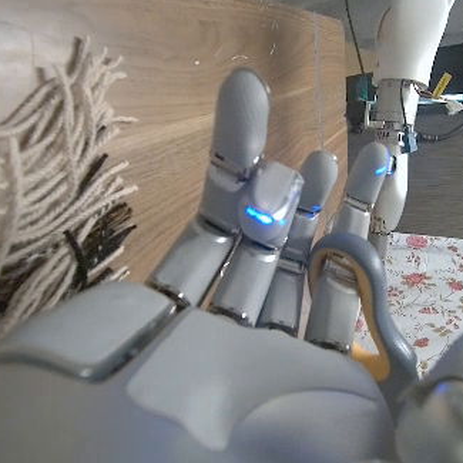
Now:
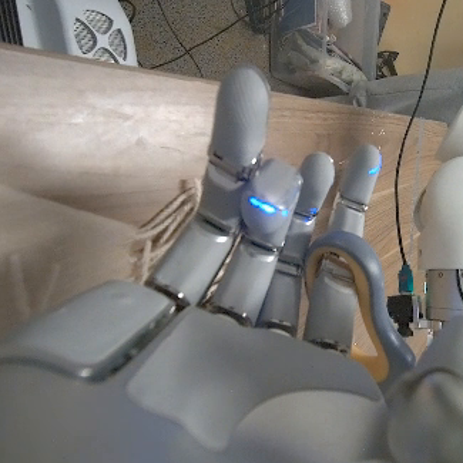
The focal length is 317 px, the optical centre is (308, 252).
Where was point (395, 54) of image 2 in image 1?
out of view
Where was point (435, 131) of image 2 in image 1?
[330, 29]
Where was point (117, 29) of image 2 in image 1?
out of view
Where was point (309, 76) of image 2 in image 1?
out of view
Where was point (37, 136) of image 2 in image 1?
out of view
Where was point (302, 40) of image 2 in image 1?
out of view
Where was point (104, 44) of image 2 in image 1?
out of view
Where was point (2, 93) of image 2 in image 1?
out of view
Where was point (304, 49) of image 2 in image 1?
out of view
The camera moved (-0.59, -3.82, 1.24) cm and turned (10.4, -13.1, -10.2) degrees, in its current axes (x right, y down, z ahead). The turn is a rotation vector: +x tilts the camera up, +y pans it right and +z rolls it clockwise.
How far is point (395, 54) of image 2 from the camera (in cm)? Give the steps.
Same point in image 1: out of view, so can't triangulate
Estimated depth ≈ 170.0 cm
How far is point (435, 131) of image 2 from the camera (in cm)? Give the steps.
Same point in image 1: (330, 29)
Lens distortion: small, but non-square pixels can throw off triangulation
Estimated depth ≈ 68.0 cm
